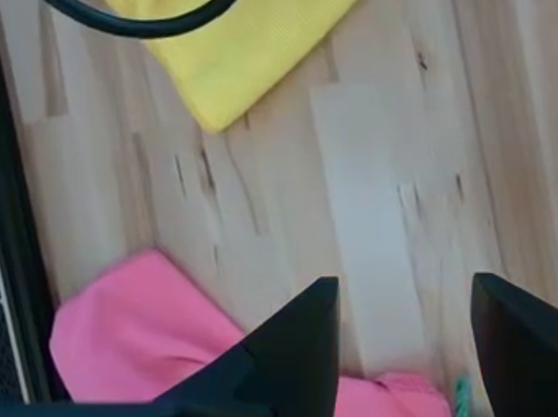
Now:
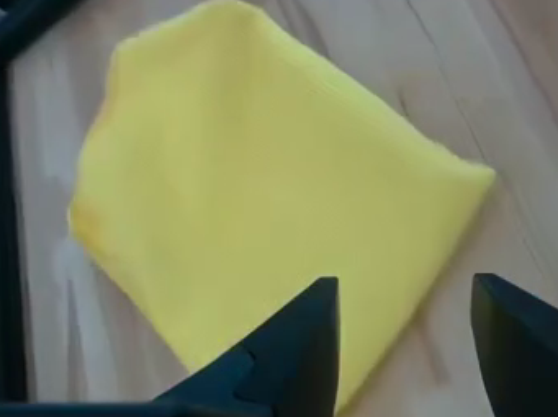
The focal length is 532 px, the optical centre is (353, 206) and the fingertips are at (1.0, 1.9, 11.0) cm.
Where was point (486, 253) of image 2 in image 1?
[374, 6]
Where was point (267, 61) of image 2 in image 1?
out of view
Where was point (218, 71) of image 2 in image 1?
out of view
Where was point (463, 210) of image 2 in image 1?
out of view
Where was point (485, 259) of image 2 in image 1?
[373, 10]
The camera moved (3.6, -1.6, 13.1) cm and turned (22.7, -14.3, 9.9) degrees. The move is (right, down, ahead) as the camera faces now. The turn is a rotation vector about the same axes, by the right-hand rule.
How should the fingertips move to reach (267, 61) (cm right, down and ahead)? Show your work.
Same point in image 1: out of view, so can't triangulate
Estimated depth ≈ 24.5 cm
Right of the camera = (x - centre x) * depth / focal length = (267 - 353) * 24.5 / 532 = -4.0 cm
Down from the camera = (y - centre y) * depth / focal length = (61 - 206) * 24.5 / 532 = -6.7 cm
From the fingertips = (right, down, depth) - fingertips = (-4.0, -6.7, 24.5) - (1.0, 1.9, 11.0) = (-5.0, -8.6, 13.5) cm
Between the fingers? no
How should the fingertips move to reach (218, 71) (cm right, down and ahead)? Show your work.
Same point in image 1: out of view, so can't triangulate
Estimated depth ≈ 25.2 cm
Right of the camera = (x - centre x) * depth / focal length = (218 - 353) * 25.2 / 532 = -6.4 cm
Down from the camera = (y - centre y) * depth / focal length = (71 - 206) * 25.2 / 532 = -6.4 cm
From the fingertips = (right, down, depth) - fingertips = (-6.4, -6.4, 25.2) - (1.0, 1.9, 11.0) = (-7.4, -8.3, 14.2) cm
Between the fingers? no
